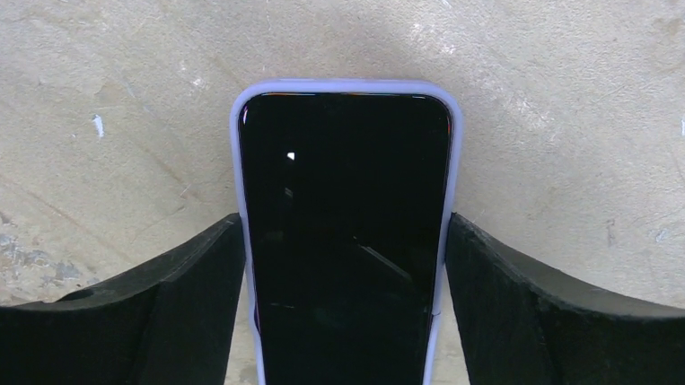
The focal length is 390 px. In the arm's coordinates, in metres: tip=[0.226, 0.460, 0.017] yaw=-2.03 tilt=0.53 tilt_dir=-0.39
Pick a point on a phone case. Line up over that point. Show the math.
Phone case: pixel (282, 84)
Going straight down, the gripper lands at: (344, 243)
Offset right in the picture ≈ -0.020 m
Offset up in the picture ≈ 0.059 m
Picture right, in the arm's axes = (cos(yaw), sin(yaw)) = (cos(-2.03), sin(-2.03)) = (-0.443, -0.896)
Picture up, in the arm's axes = (-sin(yaw), cos(yaw)) = (0.896, -0.443)
Move = offset right · picture right + offset up · picture up = -0.020 · (-0.443, -0.896) + 0.059 · (0.896, -0.443) = (0.062, -0.008) m
Target = tip + move = (0.226, 0.460) + (0.062, -0.008) = (0.288, 0.452) m
Distance to move = √(0.062² + (-0.008)²) = 0.063 m
Lined up before the move (within 0.02 m)? 0.063 ≥ 0.02, so no
